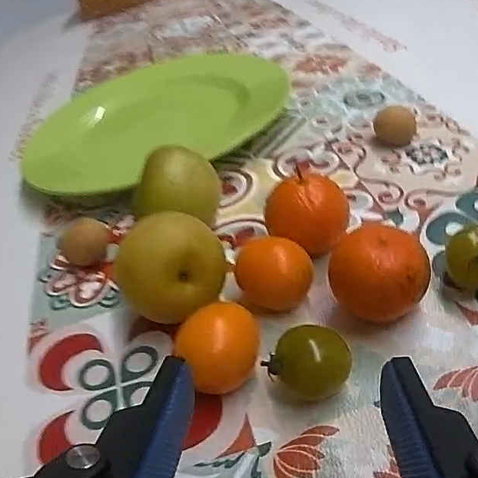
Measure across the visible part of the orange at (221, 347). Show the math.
Physical size ≈ 3.2 cm
Edges: (199, 310), (244, 383)
Size in pixels = √((244 − 199)² + (383 − 310)²) = 86 px
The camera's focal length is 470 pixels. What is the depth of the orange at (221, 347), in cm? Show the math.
Depth = focal length × physical size ÷ size in pixels = 470 × 3.2 ÷ 86 = 17.5 cm
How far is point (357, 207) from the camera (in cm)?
25.4
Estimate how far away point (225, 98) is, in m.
0.37
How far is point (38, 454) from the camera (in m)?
0.17
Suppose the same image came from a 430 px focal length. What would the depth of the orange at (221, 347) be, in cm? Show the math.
Depth = focal length × physical size ÷ size in pixels = 430 × 3.2 ÷ 86 = 16.0 cm
